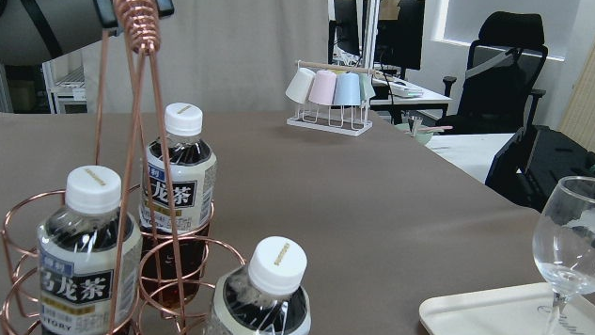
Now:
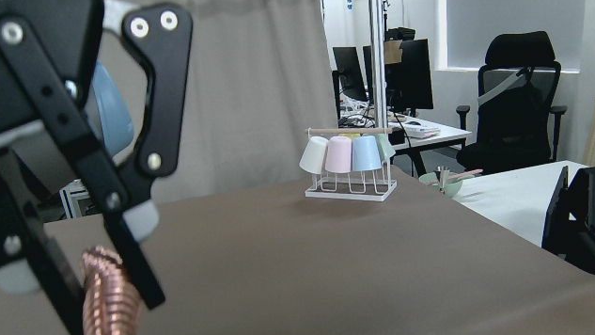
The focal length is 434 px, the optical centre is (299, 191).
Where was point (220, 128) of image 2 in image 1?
[213, 55]
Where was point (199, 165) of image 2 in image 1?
[188, 89]
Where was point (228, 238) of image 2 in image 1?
[212, 146]
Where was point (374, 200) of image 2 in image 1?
[349, 135]
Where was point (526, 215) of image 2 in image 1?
[483, 169]
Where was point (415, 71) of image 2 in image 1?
[409, 30]
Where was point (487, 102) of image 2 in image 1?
[473, 76]
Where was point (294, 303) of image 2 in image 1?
[265, 197]
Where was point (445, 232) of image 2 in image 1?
[405, 164]
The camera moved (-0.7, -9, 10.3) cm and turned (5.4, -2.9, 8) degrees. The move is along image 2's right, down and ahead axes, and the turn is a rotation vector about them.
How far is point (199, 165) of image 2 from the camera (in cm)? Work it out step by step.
Same point in image 1: (188, 89)
Lens distortion: small
With the camera's turn undone = (188, 89) rotated by (-5.4, 2.9, -8) degrees = (203, 147)
Disparity in y = 147 - 165 = -18 px
Pixels from centre = 147 - 191 = -44 px
Depth = (focal length * move down - pixels from centre * move ahead) / disparity = (434 * (-9) - (-44) * 10.3) / (-18) = (-3906 - (-453.2)) / (-18) = -3452.8 / (-18) = 191.8 cm
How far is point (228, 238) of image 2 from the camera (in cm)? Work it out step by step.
Same point in image 1: (212, 146)
Lens distortion: small
With the camera's turn undone = (212, 146) rotated by (-5.4, 2.9, -8) degrees = (232, 198)
Disparity in y = 198 - 238 = -40 px
Pixels from centre = 198 - 191 = 7 px
Depth = (focal length * move down - pixels from centre * move ahead) / disparity = (434 * (-9) - 7 * 10.3) / (-40) = (-3906 - 72.1) / (-40) = -3978.1 / (-40) = 99.5 cm
